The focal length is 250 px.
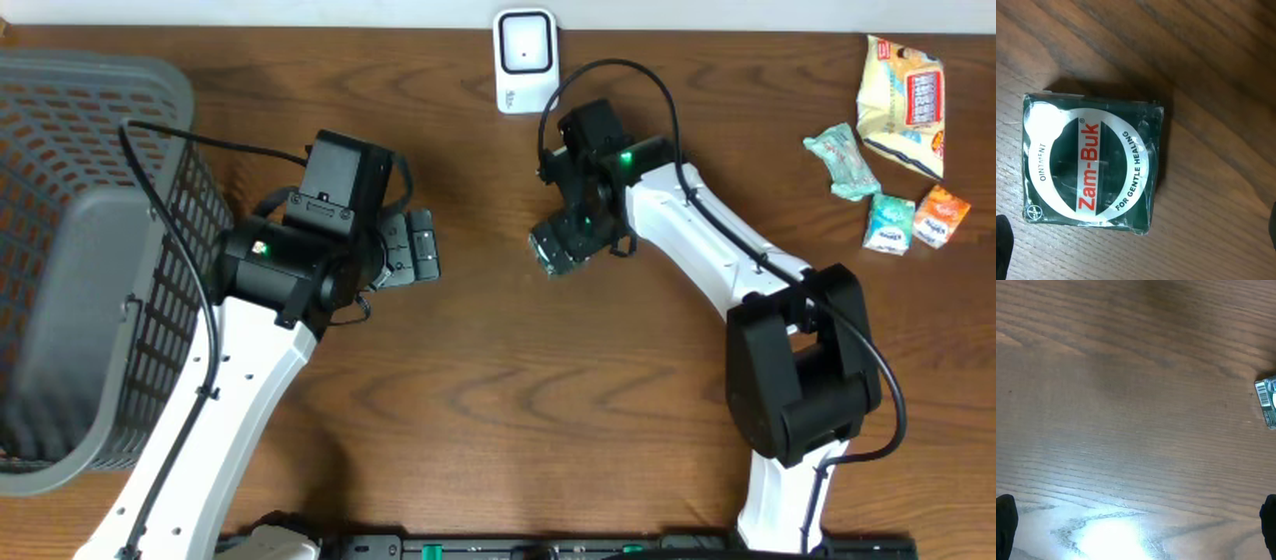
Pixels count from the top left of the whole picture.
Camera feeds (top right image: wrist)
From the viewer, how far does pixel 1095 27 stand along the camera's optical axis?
0.408ft

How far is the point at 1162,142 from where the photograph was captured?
0.457ft

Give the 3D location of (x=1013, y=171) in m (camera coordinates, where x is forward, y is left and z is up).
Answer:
(0.142, 0.070, -0.018)

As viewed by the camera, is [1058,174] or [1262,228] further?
[1262,228]

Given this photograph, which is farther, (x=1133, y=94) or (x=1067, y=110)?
(x=1133, y=94)

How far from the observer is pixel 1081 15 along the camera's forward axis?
0.123 m

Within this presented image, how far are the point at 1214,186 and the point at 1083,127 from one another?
0.084 metres

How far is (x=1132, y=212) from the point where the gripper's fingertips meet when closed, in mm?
26

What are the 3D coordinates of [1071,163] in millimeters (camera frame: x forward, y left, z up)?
(116, 30, -11)

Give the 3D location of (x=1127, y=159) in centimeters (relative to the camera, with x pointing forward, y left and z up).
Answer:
(11.6, 0.4, -0.9)

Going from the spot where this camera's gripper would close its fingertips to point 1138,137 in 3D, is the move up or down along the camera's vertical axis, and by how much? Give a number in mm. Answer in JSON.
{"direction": "up", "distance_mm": 36}

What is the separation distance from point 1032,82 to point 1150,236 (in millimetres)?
111

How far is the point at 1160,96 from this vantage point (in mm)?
133

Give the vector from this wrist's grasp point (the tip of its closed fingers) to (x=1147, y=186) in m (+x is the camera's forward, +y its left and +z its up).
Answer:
(0.024, -0.006, 0.012)

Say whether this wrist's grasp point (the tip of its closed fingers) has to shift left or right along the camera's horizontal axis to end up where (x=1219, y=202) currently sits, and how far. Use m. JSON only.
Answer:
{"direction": "right", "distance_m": 0.050}

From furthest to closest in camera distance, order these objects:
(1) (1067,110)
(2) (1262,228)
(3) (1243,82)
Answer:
(2) (1262,228) → (3) (1243,82) → (1) (1067,110)

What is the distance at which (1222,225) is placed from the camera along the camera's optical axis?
0.153m

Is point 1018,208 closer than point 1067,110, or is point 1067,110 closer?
point 1067,110

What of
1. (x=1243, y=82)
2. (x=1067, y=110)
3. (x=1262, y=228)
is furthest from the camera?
(x=1262, y=228)

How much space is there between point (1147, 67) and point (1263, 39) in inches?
2.37

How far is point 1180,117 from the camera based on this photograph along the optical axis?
5.35 inches

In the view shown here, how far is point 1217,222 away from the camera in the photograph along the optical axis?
152 millimetres

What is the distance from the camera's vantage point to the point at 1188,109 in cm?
13.5

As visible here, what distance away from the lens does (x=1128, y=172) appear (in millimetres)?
118

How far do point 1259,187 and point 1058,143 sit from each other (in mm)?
115

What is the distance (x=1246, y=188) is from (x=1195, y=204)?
0.031 meters

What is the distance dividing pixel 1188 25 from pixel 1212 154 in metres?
0.069
